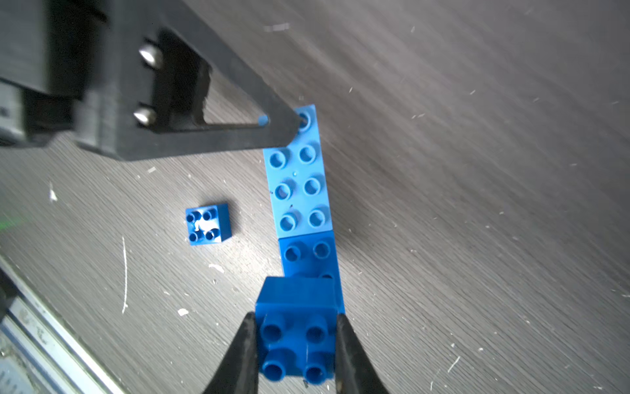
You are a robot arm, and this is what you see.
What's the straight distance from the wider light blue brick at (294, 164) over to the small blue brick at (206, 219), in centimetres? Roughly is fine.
Approx. 12 cm
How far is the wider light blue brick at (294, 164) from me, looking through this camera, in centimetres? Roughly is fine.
Approx. 11 cm
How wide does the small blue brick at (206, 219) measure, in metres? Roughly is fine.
Approx. 0.04 m
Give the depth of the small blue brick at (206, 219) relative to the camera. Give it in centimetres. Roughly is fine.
Approx. 19 cm
